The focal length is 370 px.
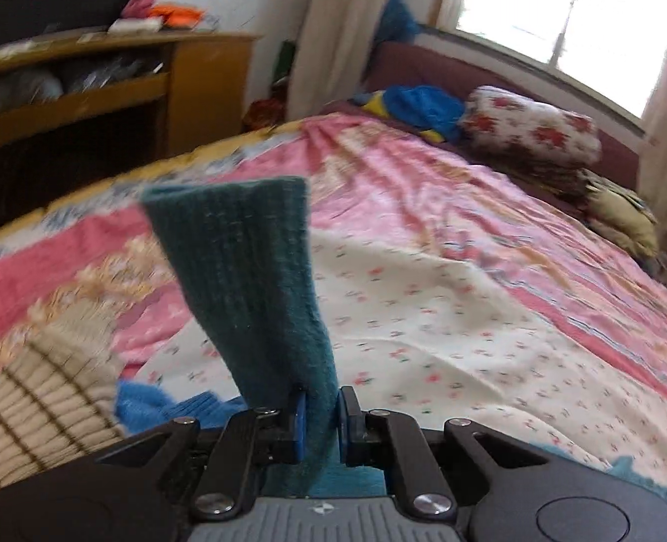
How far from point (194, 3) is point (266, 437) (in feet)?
5.869

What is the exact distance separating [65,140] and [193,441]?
103.5 centimetres

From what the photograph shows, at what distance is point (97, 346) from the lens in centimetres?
19.8

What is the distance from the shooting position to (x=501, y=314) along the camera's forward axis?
0.429 m

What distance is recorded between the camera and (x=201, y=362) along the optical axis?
0.953 feet

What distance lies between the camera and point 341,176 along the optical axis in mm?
675

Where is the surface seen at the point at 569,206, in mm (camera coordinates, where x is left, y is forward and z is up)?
(-985, 1320, 294)

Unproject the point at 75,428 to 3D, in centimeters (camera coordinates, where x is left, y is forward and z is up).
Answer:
(13.6, 14.8, -7.9)

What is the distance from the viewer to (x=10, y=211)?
742 mm

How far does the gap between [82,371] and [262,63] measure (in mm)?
2123

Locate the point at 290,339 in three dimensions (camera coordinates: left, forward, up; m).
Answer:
(0.014, 0.121, -0.022)

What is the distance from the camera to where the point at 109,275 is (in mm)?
330

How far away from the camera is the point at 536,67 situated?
163.1 cm

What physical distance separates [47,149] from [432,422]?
1041 millimetres

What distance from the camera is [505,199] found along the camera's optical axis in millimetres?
830

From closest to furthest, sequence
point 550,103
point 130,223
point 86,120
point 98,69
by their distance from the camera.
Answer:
point 130,223, point 98,69, point 86,120, point 550,103

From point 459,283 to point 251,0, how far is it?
1862 mm

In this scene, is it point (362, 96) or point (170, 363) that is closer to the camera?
point (170, 363)

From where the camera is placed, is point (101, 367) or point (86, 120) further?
point (86, 120)

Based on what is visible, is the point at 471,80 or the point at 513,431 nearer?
the point at 513,431

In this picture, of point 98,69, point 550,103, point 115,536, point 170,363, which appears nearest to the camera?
point 115,536

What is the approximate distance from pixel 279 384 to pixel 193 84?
1088mm

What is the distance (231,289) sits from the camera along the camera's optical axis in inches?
4.58
